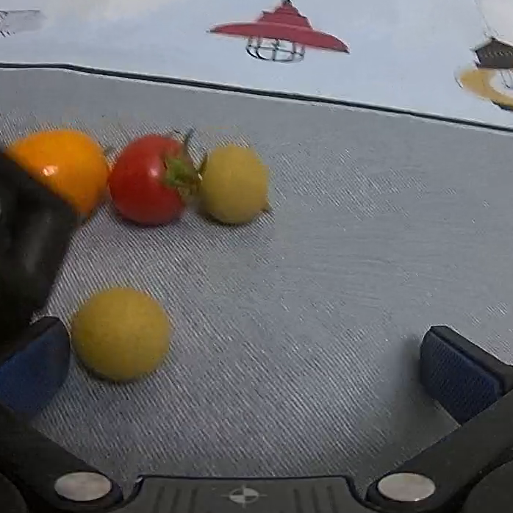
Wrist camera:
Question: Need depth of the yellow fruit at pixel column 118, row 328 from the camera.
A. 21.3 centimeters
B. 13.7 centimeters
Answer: B

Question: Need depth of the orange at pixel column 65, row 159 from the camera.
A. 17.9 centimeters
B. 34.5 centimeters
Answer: A

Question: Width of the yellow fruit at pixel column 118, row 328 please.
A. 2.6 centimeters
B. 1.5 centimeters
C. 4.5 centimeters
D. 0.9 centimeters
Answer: A

